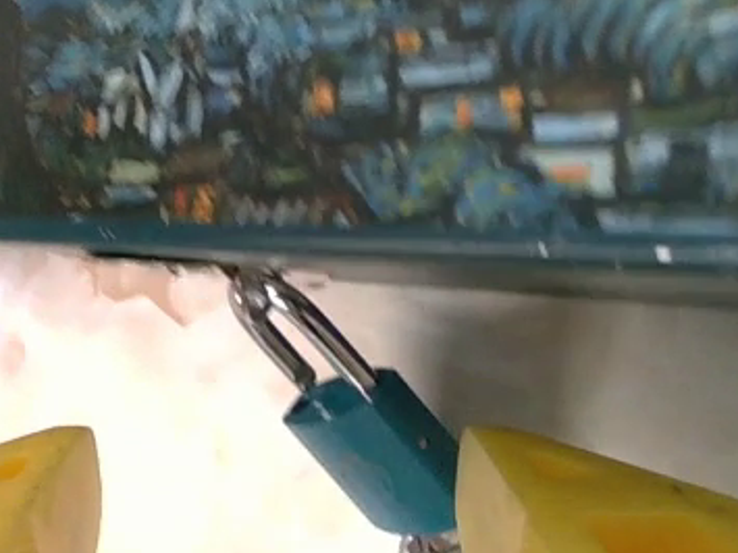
**Question:** From the gripper's point of view, is the padlock at (369, 452) at most 0.3 inches off center from its aim line?
**Answer:** No.

**Question:** Is it true that advancing the gripper 2 inches would make its fingertips undershoot the padlock at (369, 452)?
**Answer:** No.

